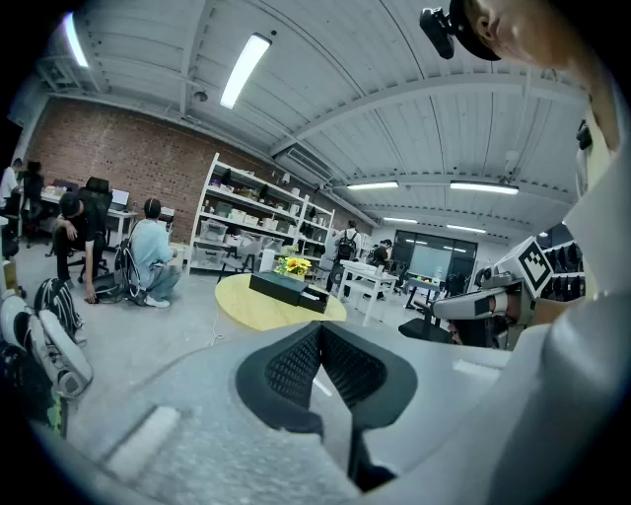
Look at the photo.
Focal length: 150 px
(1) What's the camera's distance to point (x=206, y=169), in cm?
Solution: Estimated at 225.4 cm.
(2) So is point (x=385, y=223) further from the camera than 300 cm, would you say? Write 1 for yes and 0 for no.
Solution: 1
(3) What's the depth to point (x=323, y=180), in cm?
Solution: The camera is 356.1 cm from point (x=323, y=180).
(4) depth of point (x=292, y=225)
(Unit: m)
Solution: 3.179 m.
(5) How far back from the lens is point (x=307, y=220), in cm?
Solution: 345.6 cm, roughly.
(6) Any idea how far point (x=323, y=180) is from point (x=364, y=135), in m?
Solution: ~1.641 m
